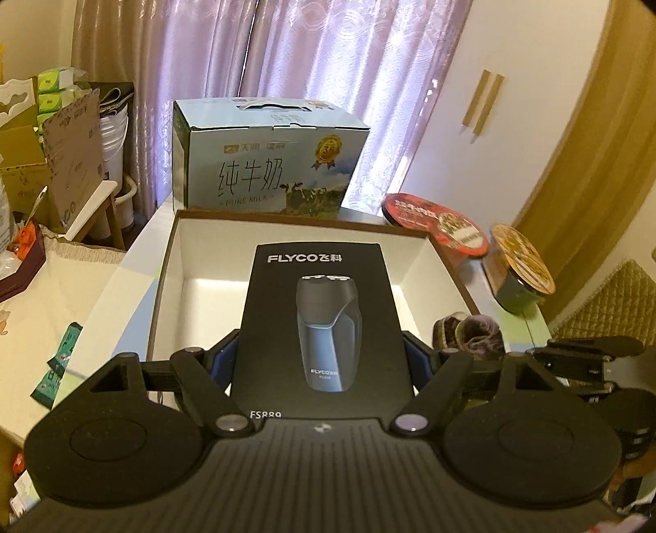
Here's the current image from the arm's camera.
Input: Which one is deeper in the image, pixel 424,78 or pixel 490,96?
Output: pixel 424,78
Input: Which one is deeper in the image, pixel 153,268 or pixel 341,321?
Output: pixel 153,268
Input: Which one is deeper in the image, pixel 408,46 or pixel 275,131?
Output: pixel 408,46
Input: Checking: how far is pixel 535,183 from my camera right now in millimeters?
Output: approximately 569 millimeters
